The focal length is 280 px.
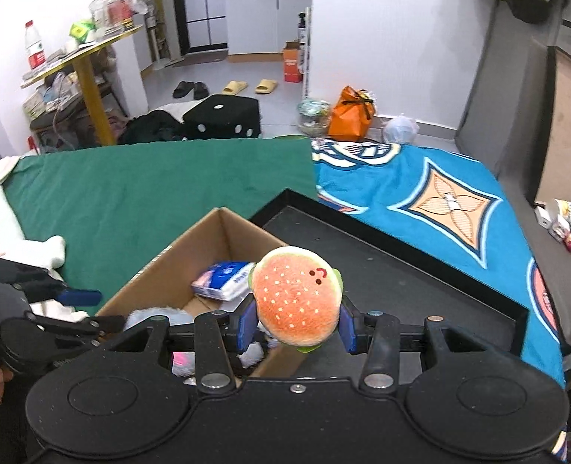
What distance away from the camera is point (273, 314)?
0.12 m

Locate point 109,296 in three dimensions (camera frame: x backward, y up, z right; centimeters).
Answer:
(-34.0, -9.3, -25.9)

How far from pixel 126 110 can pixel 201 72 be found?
0.98 metres

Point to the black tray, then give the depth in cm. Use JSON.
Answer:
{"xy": [421, 286], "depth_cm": 33.3}

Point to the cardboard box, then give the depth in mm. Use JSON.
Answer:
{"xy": [155, 281], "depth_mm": 264}

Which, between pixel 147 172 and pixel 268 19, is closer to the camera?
pixel 147 172

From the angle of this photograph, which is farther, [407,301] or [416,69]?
[416,69]

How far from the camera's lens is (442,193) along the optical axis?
44.9 centimetres

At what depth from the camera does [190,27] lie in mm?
2339

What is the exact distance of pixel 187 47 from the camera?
2.53 meters

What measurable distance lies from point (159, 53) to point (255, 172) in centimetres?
296.8

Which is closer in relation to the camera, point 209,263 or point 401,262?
point 209,263

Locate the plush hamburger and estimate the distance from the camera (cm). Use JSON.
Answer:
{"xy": [296, 294], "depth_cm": 12.1}

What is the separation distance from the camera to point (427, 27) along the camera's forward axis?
0.94 m

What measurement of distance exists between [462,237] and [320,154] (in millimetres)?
300

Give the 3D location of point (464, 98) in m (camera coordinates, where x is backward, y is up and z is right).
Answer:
(-1.199, 0.759, 0.998)

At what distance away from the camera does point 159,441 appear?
3.6 centimetres

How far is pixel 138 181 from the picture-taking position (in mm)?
502

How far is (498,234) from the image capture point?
0.38m

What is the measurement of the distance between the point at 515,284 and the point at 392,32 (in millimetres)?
1264
